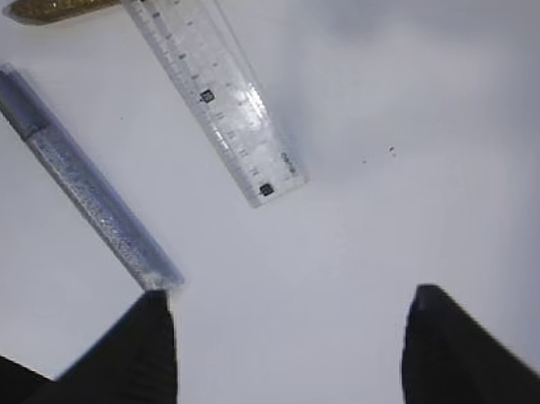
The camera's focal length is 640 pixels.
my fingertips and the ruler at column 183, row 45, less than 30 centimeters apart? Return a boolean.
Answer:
true
